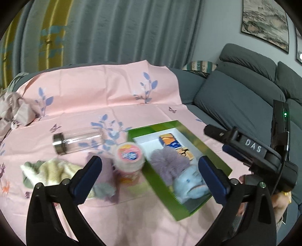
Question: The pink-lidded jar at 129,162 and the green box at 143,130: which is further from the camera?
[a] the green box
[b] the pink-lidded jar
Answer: a

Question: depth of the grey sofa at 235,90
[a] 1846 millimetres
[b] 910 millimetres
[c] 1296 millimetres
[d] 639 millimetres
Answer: d

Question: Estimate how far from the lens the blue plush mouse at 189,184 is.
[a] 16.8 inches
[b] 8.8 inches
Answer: b

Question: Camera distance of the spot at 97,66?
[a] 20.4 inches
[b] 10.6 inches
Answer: a

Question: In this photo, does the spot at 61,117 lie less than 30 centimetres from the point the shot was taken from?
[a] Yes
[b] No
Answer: b

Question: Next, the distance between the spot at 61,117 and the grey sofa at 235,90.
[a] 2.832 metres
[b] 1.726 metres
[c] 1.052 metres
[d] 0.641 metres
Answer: c

